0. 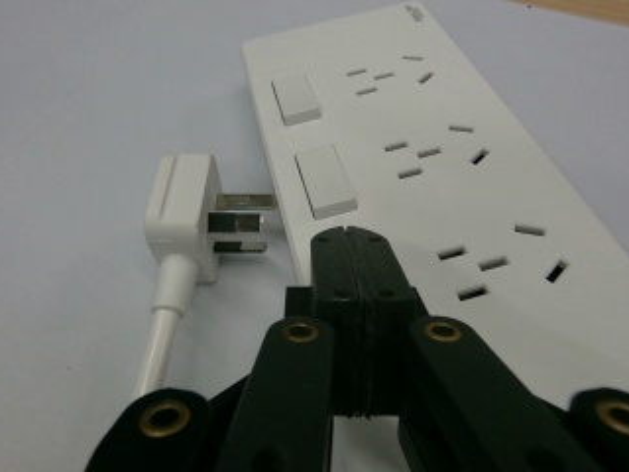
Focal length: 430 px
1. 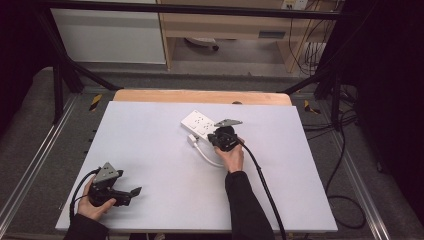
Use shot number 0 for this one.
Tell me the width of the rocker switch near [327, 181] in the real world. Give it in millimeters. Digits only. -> 13
